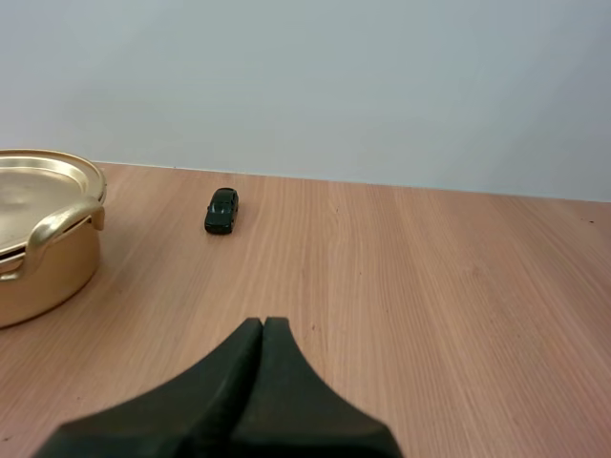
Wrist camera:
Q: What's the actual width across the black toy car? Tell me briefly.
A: That'd be about 1.2 inches.
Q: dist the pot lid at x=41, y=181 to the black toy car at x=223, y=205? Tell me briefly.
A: 6.1 inches
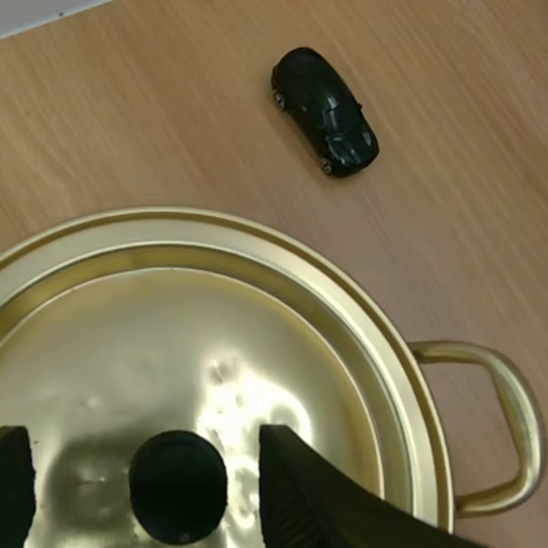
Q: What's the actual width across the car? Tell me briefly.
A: That'd be about 1.2 inches.
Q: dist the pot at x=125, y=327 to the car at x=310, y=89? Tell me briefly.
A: 6.4 inches
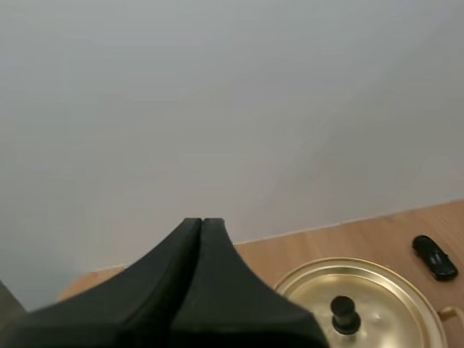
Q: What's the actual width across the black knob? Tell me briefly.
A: That'd be about 0.8 inches.
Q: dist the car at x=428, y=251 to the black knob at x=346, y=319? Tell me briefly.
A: 8.0 inches
